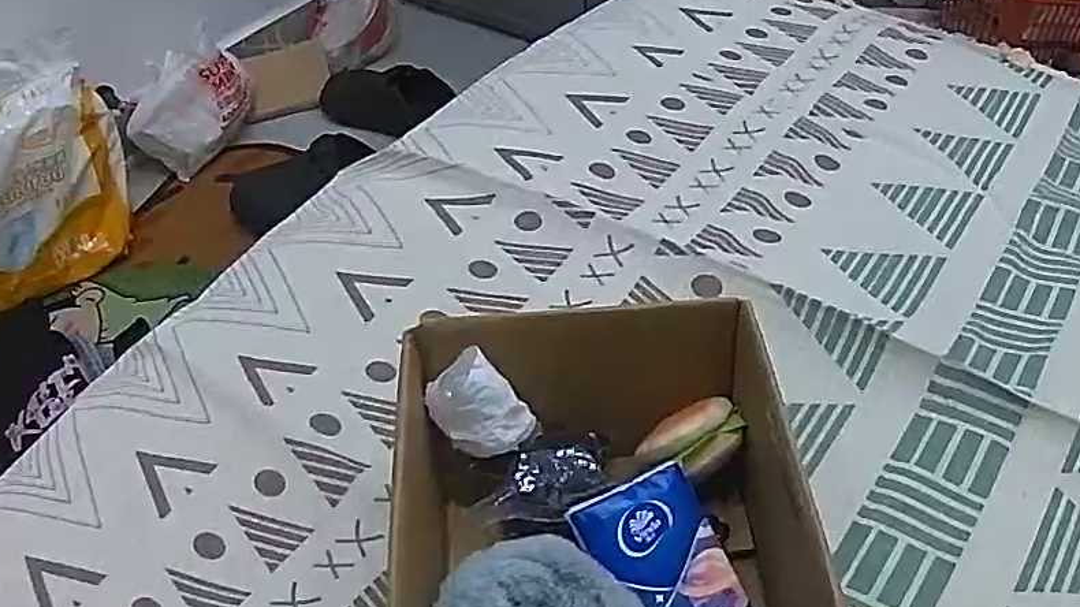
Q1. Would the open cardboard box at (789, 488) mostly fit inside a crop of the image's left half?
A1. no

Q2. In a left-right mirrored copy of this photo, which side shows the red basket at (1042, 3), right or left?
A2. left

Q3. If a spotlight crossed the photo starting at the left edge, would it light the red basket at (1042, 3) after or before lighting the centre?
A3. after

